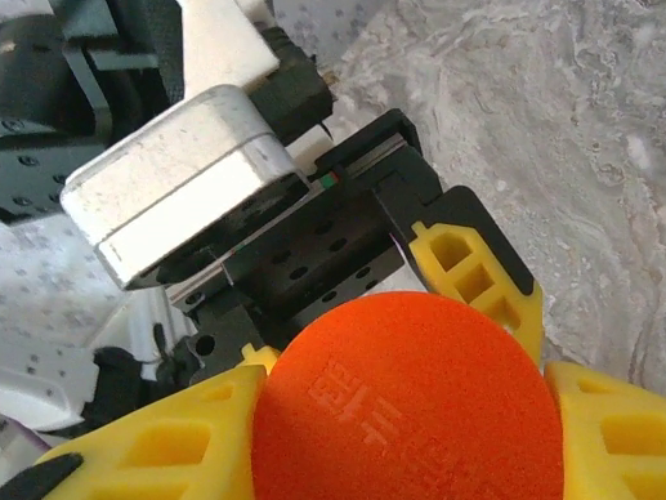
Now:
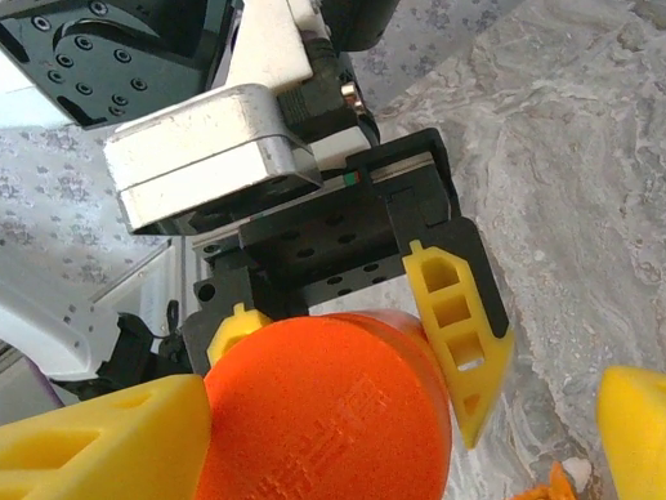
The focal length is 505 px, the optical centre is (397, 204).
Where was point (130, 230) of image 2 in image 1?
moved
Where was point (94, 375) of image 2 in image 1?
[79, 419]
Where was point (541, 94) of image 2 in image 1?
[473, 25]
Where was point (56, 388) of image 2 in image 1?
[46, 438]
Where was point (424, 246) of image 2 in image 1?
moved
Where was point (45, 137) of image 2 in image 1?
out of view
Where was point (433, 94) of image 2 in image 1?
[368, 54]
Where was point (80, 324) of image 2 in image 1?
[48, 371]
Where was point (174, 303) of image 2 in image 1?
[158, 326]
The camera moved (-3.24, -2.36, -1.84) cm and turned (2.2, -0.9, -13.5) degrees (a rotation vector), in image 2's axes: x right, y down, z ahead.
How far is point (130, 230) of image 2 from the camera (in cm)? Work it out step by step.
Match in image 1: it moved, so can't triangulate
Estimated depth ≈ 11.3 cm
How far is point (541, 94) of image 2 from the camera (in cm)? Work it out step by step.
Match in image 1: (473, 25)
Lens distortion: small
Without the rotation = (473, 25) rotated by (-2.2, 0.9, 13.5) degrees = (517, 69)
Shift in y = 69 - 94 = -25 px
Pixels from centre = 69 - 204 = -135 px
Depth = (focal length × move down - pixels from centre × move ahead) / shift = (505 × (-2.36) - (-135) × (-1.84)) / (-25) = (-1191.8 - 248.4) / (-25) = -1440.2 / (-25) = 57.6 cm
